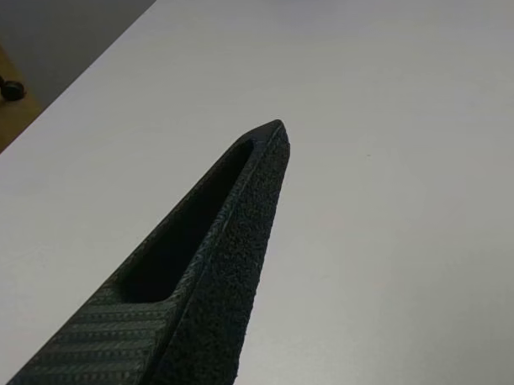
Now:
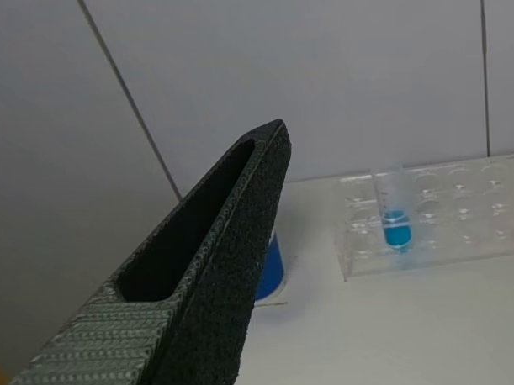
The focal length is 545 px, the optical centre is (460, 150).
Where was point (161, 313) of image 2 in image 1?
on the gripper
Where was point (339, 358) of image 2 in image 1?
[374, 10]
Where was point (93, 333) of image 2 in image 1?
on the gripper
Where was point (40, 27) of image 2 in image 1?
out of view
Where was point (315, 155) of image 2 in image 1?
out of view
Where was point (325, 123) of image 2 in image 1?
out of view
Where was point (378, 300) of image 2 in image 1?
out of view
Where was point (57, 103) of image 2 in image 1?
out of view
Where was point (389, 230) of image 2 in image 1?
out of view
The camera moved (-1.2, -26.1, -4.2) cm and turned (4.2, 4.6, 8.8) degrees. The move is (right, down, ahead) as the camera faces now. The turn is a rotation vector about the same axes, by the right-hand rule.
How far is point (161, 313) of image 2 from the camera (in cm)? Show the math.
Match in image 1: it moves with the camera, so can't triangulate
Estimated depth ≈ 7.2 cm
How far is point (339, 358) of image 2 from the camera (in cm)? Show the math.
Match in image 1: (374, 10)
Lens distortion: small
Corrected for the turn = (374, 10) rotated by (-4.2, -4.6, -8.8) degrees = (313, 68)
Shift in y = 68 − 358 = -290 px
Pixels from centre = 68 − 150 = -82 px
Depth = (focal length × move down − pixels from centre × move ahead) / shift = (545 × (-26.1) − (-82) × (-4.2)) / (-290) = (-14224.5 − 344.4) / (-290) = -14568.9 / (-290) = 50.2 cm
